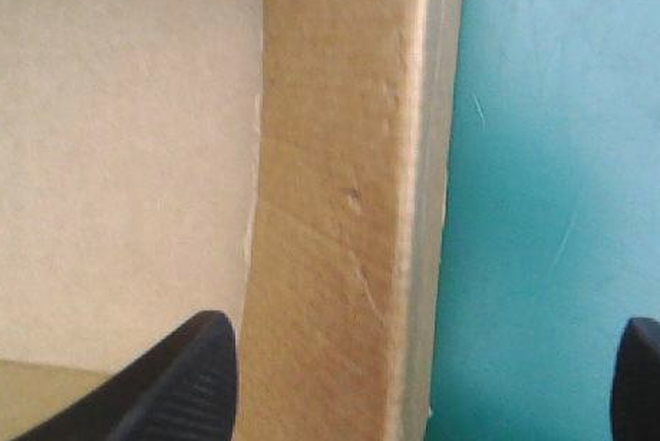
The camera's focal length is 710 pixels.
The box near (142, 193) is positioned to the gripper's left.
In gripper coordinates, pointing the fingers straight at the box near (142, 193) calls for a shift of 10.6 cm to the left and 2.8 cm down.
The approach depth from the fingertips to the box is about 14.9 cm.
